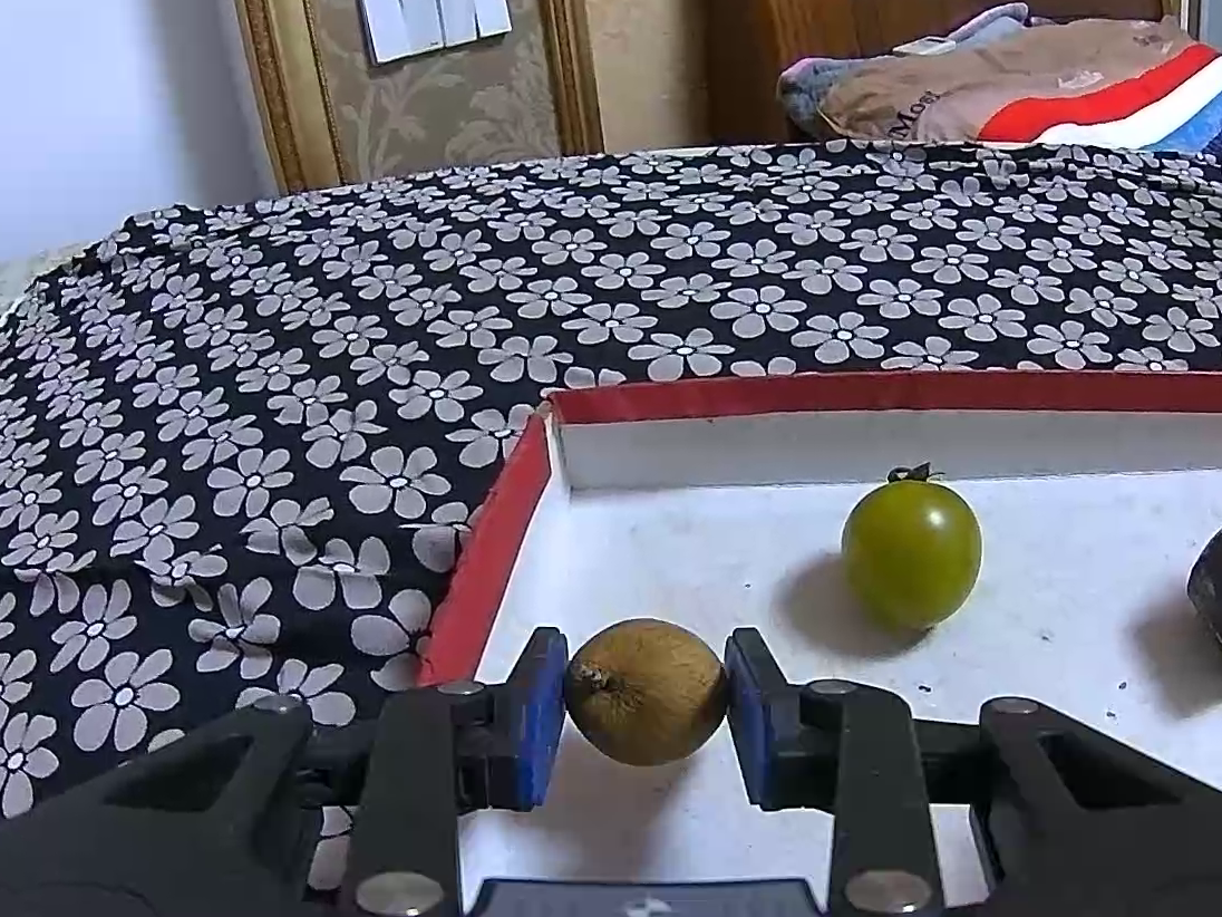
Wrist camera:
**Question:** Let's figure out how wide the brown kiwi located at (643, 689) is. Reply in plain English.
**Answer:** Around 2.8 centimeters across.

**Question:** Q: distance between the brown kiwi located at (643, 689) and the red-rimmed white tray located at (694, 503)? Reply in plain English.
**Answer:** roughly 10.4 centimeters

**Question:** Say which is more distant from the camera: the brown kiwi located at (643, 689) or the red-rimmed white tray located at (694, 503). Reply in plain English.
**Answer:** That's the red-rimmed white tray.

